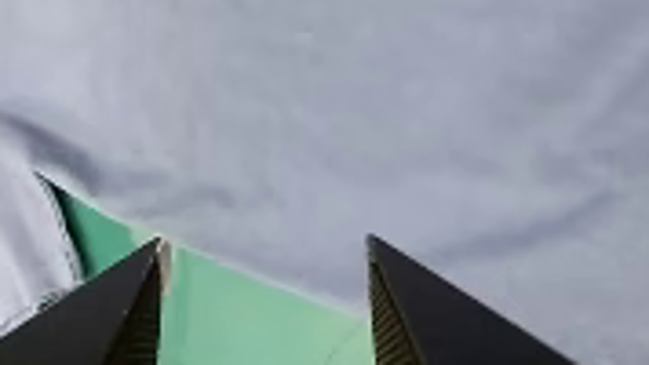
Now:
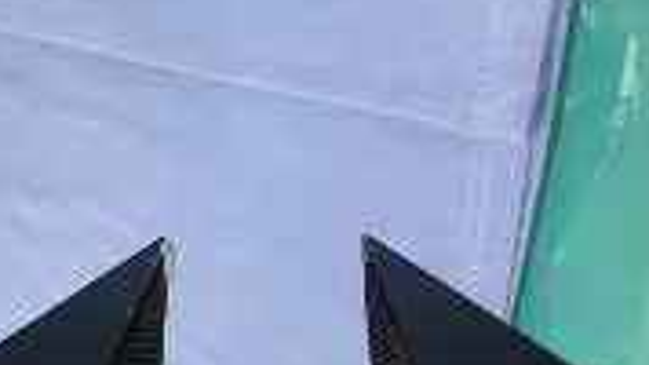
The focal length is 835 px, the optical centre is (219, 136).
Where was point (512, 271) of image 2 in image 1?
out of view
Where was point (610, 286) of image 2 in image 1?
out of view
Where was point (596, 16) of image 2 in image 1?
out of view
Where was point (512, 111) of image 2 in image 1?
out of view
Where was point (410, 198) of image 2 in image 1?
out of view
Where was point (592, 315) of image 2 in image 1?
out of view
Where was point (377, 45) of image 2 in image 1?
out of view
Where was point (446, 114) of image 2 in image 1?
out of view
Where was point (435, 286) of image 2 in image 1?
on the gripper
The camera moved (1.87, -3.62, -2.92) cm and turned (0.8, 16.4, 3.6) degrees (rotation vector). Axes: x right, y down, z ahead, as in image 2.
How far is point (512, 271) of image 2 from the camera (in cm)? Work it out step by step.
In image 1: out of view, so can't triangulate
Depth: about 34.9 cm
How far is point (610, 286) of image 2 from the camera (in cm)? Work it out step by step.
In image 1: out of view, so can't triangulate
Depth: about 33.7 cm
